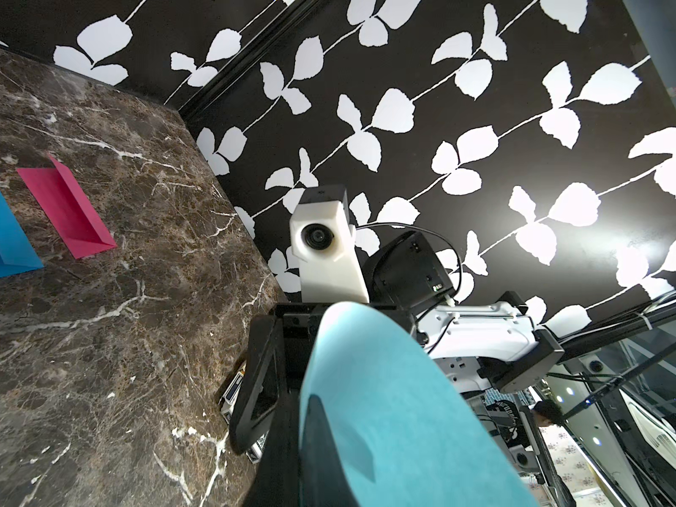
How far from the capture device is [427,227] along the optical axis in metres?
0.782

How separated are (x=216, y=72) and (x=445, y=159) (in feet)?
2.063

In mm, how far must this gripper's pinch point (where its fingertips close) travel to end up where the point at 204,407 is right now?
367

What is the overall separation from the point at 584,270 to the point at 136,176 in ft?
3.297

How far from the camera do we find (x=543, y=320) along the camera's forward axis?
805mm

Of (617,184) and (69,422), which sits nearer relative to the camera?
(69,422)

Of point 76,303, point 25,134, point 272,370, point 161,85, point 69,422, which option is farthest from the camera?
point 161,85

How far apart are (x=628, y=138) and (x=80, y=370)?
1.044 m

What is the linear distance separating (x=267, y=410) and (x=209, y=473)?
0.868 ft

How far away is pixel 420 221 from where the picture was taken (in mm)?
781

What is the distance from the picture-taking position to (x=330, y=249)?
180mm

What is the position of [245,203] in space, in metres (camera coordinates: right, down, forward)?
(-0.281, -0.139, 0.818)

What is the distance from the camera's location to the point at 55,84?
0.382 metres

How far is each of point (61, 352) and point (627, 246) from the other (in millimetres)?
1059

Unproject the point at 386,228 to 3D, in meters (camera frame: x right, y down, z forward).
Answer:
(0.126, -0.064, 0.795)

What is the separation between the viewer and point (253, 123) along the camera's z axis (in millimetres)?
765

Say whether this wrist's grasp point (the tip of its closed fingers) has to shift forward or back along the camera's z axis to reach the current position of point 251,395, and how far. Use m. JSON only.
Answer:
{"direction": "forward", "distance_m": 0.065}

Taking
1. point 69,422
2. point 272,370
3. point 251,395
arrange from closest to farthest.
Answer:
point 251,395 → point 272,370 → point 69,422

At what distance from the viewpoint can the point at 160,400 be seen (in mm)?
326

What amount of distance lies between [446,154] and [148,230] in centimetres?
68.1

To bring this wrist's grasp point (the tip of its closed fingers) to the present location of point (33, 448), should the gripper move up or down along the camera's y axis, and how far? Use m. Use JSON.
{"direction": "down", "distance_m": 0.104}

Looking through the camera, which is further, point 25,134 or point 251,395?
point 25,134

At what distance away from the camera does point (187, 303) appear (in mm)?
437

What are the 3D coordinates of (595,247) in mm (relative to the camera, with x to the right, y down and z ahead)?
(598, -14, 751)

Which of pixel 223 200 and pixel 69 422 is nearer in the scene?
pixel 69 422

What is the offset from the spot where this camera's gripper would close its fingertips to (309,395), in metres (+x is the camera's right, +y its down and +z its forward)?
(0.003, -0.006, -0.005)

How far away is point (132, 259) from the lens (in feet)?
1.235
